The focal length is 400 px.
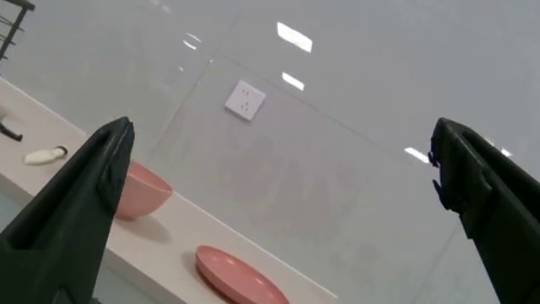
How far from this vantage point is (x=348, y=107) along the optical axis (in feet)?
3.466

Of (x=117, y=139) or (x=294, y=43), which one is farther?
(x=294, y=43)

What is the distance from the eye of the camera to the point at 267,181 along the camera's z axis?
1.066 meters

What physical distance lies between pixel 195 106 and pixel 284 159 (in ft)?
0.930

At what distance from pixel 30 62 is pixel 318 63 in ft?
2.717

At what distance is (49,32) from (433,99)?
3.586 ft

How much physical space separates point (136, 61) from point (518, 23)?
1.030 m

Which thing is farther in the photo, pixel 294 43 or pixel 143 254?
pixel 294 43

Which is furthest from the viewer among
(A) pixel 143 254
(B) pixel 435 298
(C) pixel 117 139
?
(B) pixel 435 298

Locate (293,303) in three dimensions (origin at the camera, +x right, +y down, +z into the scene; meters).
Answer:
(0.041, 0.281, 0.748)

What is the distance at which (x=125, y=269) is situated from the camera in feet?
1.533

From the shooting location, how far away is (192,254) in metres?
0.649

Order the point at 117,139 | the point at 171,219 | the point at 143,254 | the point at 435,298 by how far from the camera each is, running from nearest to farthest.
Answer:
the point at 117,139
the point at 143,254
the point at 171,219
the point at 435,298

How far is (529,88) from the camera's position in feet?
3.380

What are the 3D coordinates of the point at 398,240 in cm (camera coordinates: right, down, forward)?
(33.1, 22.7, 104.2)

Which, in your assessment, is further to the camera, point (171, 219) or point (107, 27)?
point (107, 27)

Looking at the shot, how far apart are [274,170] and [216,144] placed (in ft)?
0.571

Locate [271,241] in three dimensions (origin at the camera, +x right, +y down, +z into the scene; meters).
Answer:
(0.001, 0.237, 1.061)

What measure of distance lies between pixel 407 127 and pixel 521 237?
39.84 inches

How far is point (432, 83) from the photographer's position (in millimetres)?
1044

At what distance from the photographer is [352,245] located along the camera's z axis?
104.8 centimetres

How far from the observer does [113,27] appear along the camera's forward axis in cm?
110.5

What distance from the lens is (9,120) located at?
766 mm
